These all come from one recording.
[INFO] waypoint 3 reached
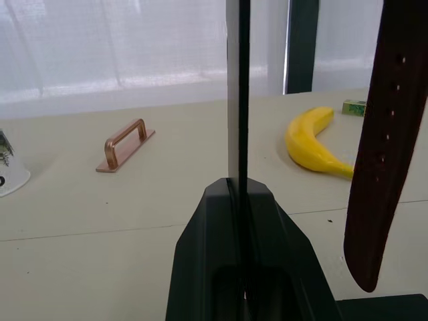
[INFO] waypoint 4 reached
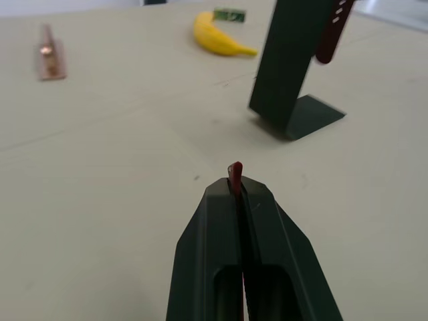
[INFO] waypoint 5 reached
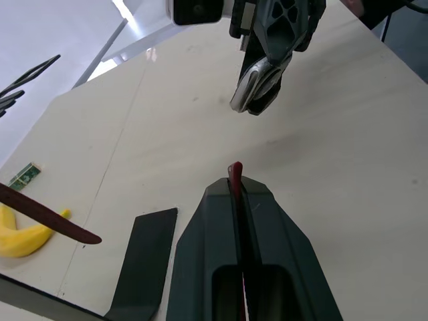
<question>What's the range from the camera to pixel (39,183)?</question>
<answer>51.5 centimetres</answer>
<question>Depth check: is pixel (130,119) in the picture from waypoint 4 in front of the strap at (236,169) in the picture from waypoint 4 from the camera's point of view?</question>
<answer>No</answer>
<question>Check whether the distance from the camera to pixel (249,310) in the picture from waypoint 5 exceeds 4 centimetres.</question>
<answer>Yes</answer>
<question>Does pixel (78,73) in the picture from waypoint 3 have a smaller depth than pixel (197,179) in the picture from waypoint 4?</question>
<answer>No</answer>
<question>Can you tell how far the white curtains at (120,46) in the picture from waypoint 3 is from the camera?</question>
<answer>66.4 centimetres</answer>
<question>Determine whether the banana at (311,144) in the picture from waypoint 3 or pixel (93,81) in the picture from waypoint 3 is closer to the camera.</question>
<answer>The banana at (311,144) in the picture from waypoint 3</answer>
